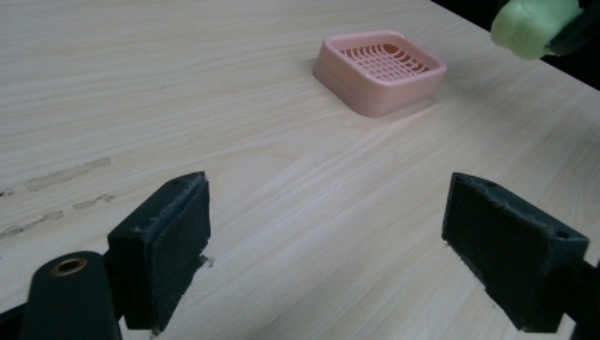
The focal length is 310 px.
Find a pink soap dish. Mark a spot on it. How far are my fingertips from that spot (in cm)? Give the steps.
Where the fingertips would meet: pixel (326, 190), depth ≈ 11.4 cm
Pink soap dish: pixel (358, 70), depth ≈ 26.2 cm
Ahead = object depth - fingertip depth = 26.2 - 11.4 = 14.8 cm
Right of the fingertips ≈ 4.0 cm
Down from the fingertips ≈ -9.3 cm
Distance = √(ahead² + right² + down²) = √(14.8² + 4.0² + (-9.3)²) = 17.9 cm
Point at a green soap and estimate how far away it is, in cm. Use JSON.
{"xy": [529, 20], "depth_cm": 25.3}
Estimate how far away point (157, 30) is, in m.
0.29
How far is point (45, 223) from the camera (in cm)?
14.8
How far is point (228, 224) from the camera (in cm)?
17.2
